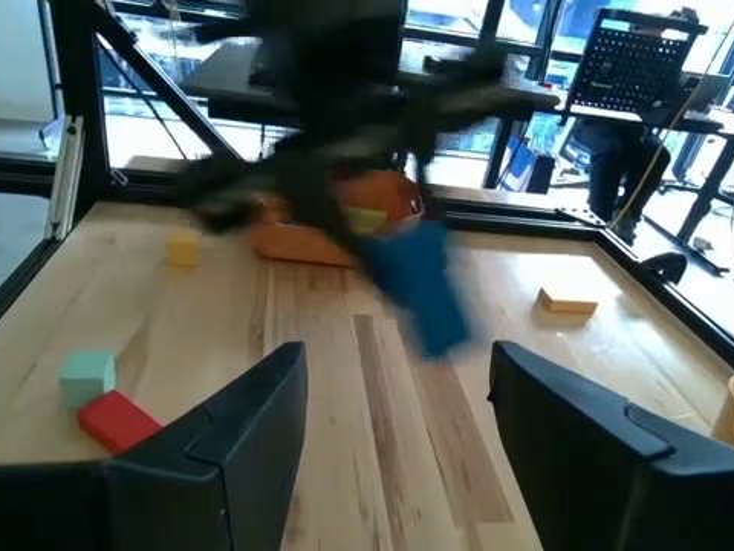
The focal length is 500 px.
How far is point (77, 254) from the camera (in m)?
0.53
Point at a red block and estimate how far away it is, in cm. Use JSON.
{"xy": [120, 426], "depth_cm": 33.6}
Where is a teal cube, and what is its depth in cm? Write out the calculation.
Pixel: (89, 380)
Edges: (87, 352), (87, 401)
Apparent size = 401 - 352 = 49 px
Actual size: about 3.5 cm
Depth = focal length * actual size / apparent size = 500 * 3.5 / 49 = 35.7 cm
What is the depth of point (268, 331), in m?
0.47
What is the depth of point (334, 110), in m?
0.24
